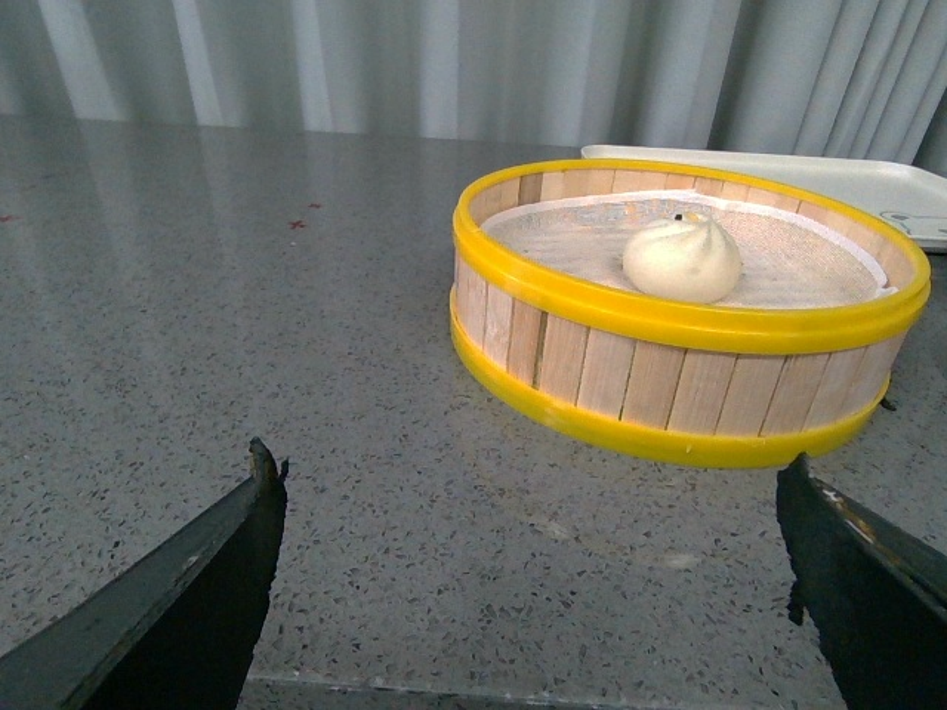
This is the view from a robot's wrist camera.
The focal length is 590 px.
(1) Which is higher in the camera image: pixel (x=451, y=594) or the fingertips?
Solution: The fingertips
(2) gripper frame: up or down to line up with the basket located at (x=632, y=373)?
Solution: Down
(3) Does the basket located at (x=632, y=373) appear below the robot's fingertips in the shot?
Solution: No
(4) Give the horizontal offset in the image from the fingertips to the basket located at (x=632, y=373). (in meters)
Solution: Right by 0.049 m
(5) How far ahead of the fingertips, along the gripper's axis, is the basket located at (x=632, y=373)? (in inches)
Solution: Around 4.2 in
